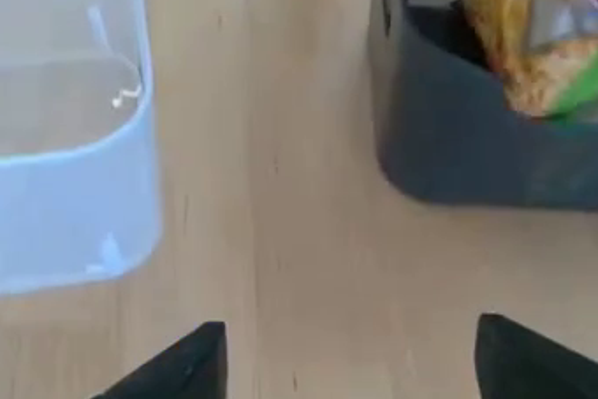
| Vertical gripper aim correction toward the dark grey plastic bin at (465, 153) (wrist cam) | up |
| the dark grey plastic bin forward distance from tips along the approach axis | 11 centimeters |
| lateral gap from the gripper to the dark grey plastic bin | right: 5 centimeters |
